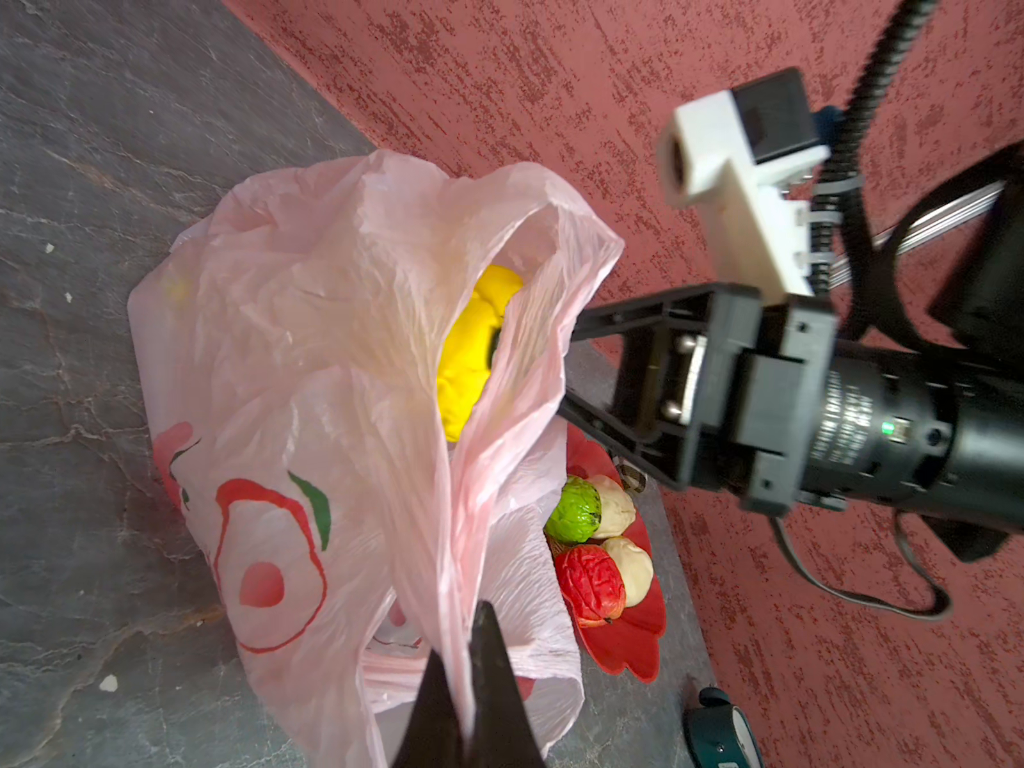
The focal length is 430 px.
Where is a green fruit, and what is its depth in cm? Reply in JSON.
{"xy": [571, 523], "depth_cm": 44.2}
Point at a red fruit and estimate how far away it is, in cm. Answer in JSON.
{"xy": [589, 577], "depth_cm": 41.5}
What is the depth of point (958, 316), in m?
0.155
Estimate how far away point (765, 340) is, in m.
0.147
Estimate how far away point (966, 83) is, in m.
0.569
